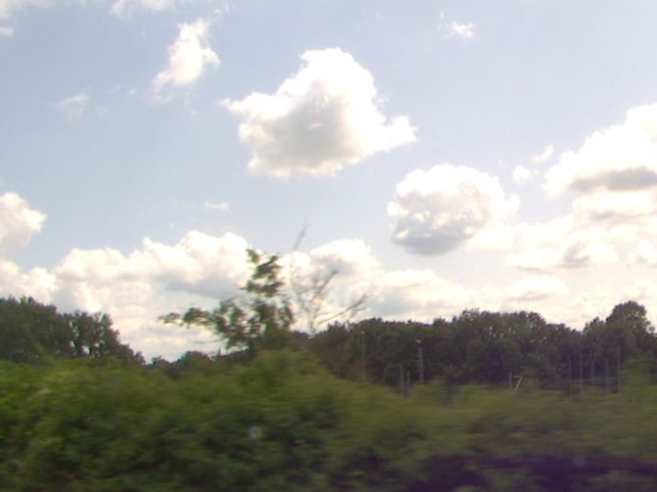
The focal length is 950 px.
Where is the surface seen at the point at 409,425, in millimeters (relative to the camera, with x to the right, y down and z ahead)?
(707, 1517, 8344)

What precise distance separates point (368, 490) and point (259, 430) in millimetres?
1499

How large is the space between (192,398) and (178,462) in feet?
2.33

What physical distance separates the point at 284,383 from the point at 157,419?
1.52 m

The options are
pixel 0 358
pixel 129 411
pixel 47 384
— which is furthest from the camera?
pixel 0 358

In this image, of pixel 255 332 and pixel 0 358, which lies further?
pixel 255 332

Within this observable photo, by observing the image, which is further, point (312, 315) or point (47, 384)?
point (312, 315)

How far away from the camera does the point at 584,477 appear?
682cm

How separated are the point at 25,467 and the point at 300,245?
7.92 m

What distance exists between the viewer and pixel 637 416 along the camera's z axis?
281 inches

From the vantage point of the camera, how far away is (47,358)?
13.6 m

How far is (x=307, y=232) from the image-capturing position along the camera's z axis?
18.1 m

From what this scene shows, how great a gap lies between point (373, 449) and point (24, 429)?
16.1ft

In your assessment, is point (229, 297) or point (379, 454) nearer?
point (379, 454)

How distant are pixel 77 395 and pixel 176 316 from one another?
22.7 ft

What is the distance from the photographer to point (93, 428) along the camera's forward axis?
1073cm

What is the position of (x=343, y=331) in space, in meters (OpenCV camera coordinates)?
(0.31, 1.52, 18.06)

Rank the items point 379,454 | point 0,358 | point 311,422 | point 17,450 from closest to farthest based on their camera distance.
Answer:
point 379,454 → point 311,422 → point 17,450 → point 0,358

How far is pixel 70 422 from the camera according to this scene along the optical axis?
10.9 metres

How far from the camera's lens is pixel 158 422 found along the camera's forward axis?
10.2m

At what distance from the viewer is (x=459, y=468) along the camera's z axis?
7.69 metres

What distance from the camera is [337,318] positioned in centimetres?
1807

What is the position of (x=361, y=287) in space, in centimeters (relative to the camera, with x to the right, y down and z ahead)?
(63, 72, 1769)
